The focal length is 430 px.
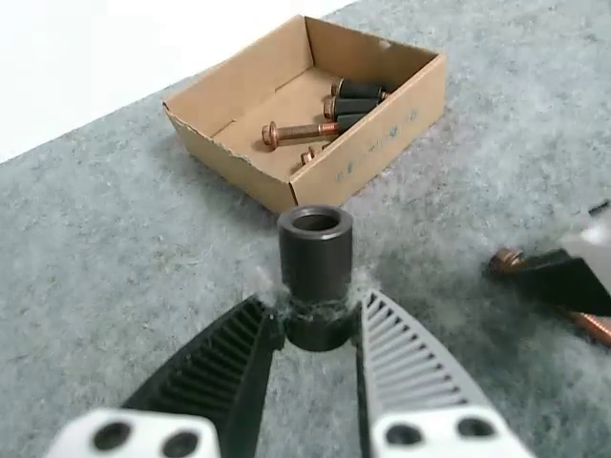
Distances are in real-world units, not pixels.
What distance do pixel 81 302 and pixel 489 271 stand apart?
254 millimetres

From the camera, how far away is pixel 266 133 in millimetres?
331

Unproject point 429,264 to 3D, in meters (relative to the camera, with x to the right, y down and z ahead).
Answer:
(0.071, 0.021, 0.250)

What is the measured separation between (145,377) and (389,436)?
0.662ft

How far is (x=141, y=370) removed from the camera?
24.4cm

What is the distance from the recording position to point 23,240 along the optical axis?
1.101ft

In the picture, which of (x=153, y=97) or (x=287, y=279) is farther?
(x=153, y=97)

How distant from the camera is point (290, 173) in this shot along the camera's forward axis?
1.060ft

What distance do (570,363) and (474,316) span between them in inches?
1.81

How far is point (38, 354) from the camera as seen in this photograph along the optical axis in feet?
0.868

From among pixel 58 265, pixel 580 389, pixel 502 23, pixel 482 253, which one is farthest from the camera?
pixel 502 23

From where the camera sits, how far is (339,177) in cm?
27.4

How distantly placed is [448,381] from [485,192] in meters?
0.214

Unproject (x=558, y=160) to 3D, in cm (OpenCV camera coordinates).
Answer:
(16.4, -4.5, 28.2)

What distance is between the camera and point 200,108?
13.70 inches

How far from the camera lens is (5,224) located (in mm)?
353

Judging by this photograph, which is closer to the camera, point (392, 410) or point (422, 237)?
point (392, 410)

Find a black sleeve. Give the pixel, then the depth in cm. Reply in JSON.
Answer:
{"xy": [315, 248], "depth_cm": 10.7}
